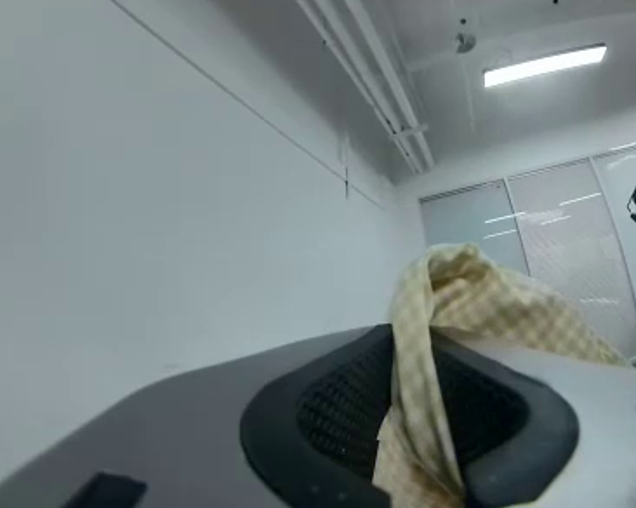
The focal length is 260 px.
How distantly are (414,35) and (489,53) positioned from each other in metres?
0.844

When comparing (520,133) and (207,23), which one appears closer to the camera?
(207,23)

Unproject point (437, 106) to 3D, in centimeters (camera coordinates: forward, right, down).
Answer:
(284.3, 148.5, -193.0)

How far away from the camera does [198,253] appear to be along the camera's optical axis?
0.944 metres

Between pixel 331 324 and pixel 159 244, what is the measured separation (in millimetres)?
995

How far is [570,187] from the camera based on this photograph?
192.4 cm

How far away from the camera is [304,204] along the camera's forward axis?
4.969 feet

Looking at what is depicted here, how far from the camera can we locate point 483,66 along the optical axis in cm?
200.4

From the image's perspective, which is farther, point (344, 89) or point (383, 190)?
point (383, 190)

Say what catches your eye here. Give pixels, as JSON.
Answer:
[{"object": "cloth", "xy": [419, 439]}]

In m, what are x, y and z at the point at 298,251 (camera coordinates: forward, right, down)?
(1.401, -0.103, -0.012)

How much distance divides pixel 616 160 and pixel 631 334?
200.1 cm

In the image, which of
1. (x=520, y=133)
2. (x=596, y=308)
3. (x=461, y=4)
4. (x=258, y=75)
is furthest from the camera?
(x=520, y=133)

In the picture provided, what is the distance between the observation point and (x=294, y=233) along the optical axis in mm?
1398

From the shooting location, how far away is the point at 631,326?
1.486 m

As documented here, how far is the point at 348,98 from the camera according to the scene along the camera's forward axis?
2317 mm

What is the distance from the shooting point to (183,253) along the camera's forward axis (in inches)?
35.22

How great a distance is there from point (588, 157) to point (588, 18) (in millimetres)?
1589
